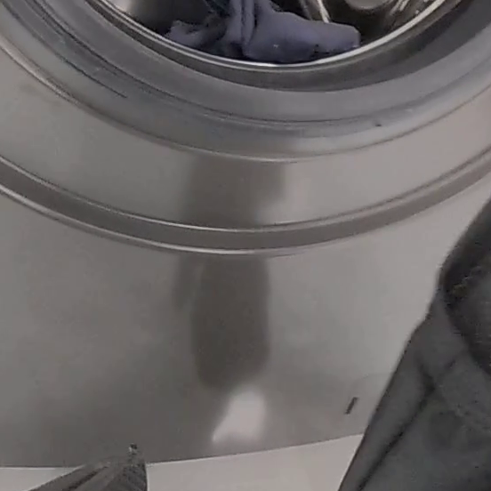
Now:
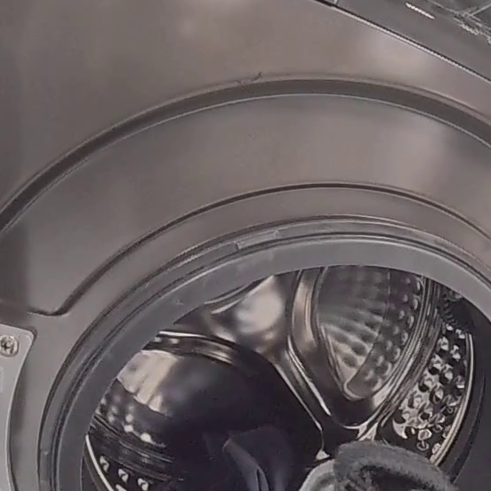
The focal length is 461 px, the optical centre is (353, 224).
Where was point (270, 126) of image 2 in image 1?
out of view
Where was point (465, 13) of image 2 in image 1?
out of view
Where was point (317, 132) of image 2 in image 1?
out of view
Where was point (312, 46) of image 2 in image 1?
out of view
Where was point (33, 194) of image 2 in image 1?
out of view
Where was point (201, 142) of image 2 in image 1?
out of view
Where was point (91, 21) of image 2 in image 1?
out of view
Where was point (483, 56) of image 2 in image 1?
out of view
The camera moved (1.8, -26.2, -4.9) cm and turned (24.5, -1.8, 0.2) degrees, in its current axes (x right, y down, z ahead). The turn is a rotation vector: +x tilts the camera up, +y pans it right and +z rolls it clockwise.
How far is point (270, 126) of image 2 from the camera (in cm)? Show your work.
In image 1: out of view, so can't triangulate
Depth ≈ 20.8 cm
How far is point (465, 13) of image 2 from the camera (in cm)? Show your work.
In image 1: out of view, so can't triangulate
Depth ≈ 21.5 cm
